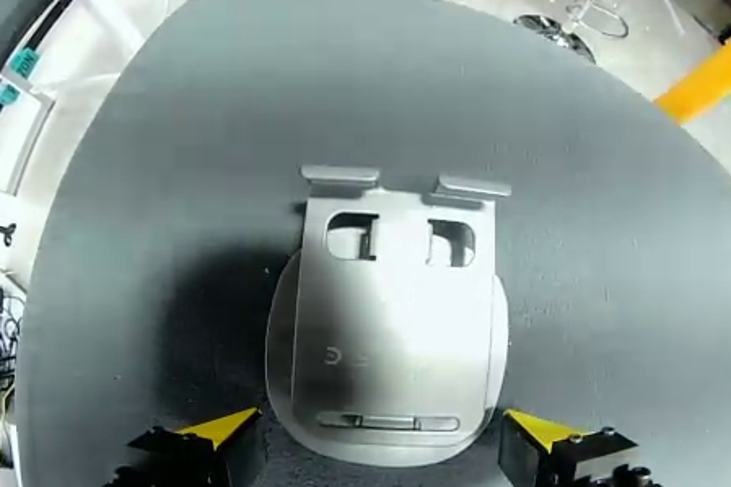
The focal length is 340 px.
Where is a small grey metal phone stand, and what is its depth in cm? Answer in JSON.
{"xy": [386, 342], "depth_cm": 9.9}
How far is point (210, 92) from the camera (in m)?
0.121
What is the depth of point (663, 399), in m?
0.119
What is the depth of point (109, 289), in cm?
11.4
